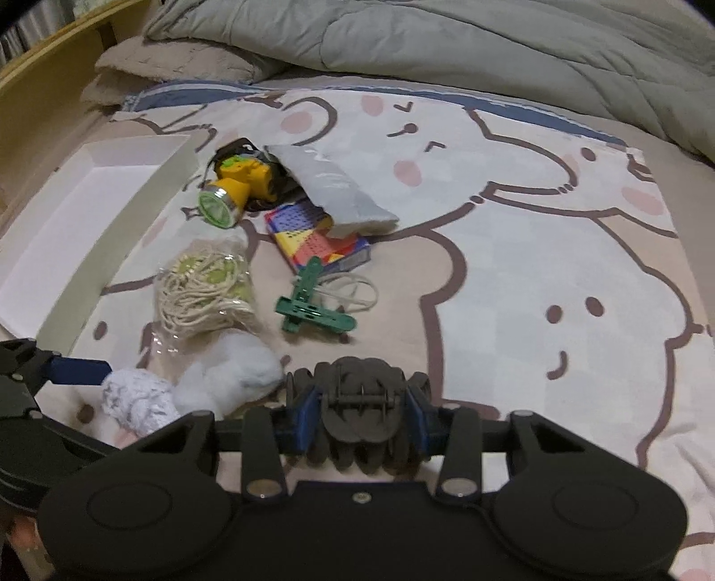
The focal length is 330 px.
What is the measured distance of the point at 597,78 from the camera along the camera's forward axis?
15.12 inches

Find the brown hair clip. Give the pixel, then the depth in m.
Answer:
(357, 402), 0.141 m

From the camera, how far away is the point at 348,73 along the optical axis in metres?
0.526

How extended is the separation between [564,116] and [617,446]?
1.627 ft

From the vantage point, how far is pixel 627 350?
20.8cm

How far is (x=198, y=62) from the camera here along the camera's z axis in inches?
17.73

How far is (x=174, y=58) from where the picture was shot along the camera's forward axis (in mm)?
432

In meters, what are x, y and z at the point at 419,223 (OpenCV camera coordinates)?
(0.049, -0.079, 0.290)

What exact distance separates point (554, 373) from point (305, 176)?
0.810 ft

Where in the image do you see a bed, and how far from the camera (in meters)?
[513, 250], 0.268 meters

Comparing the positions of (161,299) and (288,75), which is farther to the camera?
(288,75)

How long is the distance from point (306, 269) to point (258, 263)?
0.261 feet

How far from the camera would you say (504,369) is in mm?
213

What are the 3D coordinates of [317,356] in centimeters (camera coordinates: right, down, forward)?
(-3.2, 3.1, 22.4)

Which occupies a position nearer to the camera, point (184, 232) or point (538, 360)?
point (538, 360)

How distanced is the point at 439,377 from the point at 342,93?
39.2 cm

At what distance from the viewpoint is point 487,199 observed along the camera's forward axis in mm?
303

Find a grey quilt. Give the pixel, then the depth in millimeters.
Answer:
[447, 40], 427 millimeters

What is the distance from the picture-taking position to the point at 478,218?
28.9 cm

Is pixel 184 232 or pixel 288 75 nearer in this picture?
pixel 184 232
